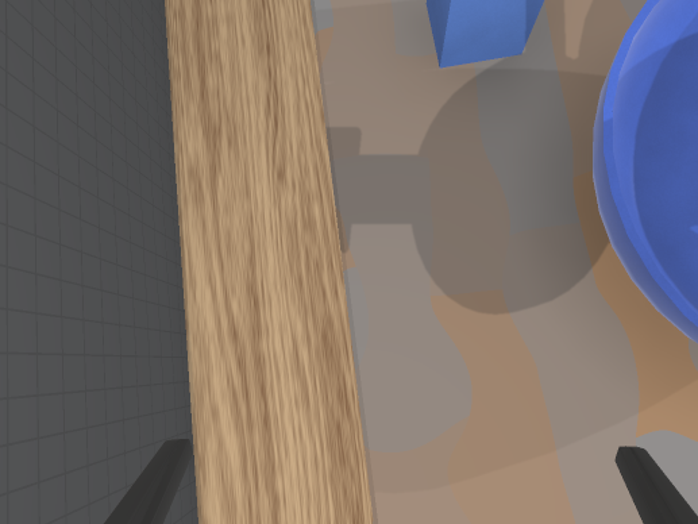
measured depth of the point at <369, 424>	21.2 cm
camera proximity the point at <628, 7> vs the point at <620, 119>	the point at <620, 119>
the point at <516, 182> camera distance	22.7 cm
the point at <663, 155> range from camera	21.8 cm
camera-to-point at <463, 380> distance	21.2 cm
